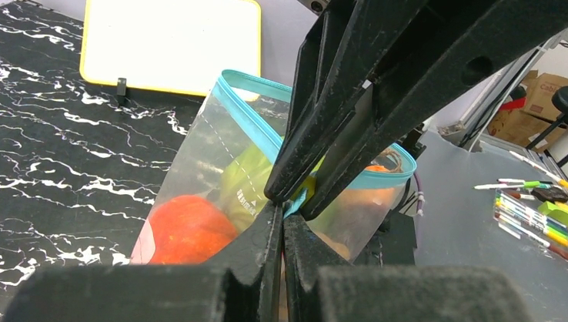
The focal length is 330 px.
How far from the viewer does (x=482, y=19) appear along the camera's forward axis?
0.09 metres

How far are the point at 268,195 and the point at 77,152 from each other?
429 mm

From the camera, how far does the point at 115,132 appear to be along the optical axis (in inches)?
19.77

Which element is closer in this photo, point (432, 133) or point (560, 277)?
point (560, 277)

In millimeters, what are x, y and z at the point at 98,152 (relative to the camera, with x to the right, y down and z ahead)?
(-260, -12, 468)

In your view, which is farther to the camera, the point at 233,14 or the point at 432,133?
the point at 432,133

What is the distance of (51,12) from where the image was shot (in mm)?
699

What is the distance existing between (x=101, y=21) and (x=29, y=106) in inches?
6.95

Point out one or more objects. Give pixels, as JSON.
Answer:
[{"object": "teal zipper", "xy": [248, 109]}]

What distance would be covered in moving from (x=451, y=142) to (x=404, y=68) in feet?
2.44

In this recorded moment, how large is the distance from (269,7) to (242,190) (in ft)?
2.01

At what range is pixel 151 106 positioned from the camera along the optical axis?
1.868ft

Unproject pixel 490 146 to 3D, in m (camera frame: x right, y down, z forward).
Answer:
(0.511, -0.035, 0.812)

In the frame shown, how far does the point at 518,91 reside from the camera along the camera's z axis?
2.305ft

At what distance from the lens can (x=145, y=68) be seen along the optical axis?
56.2cm

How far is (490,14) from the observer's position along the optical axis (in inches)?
3.63

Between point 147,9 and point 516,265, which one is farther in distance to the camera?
point 147,9

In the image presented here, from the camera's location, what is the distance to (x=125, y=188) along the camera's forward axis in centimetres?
43.6
